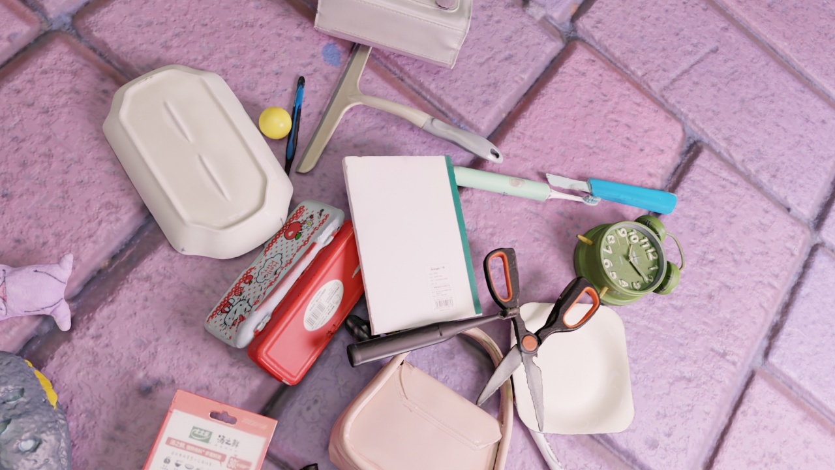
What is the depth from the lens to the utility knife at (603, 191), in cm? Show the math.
Edges: (545, 173), (675, 205)
Real size across the view ≈ 19.2 cm
Apparent size = √((675 − 545)² + (205 − 173)²) = 134 px
Focal length ≈ 600 px
Depth = focal length × real size / apparent size = 600 × 19.2 / 134 = 86.0 cm
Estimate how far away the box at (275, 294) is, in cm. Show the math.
Edges: (340, 209), (237, 348)
Real size across the view ≈ 20.5 cm
Apparent size = √((340 − 237)² + (348 − 209)²) = 173 px
Depth = focal length × real size / apparent size = 600 × 20.5 / 173 = 71.1 cm
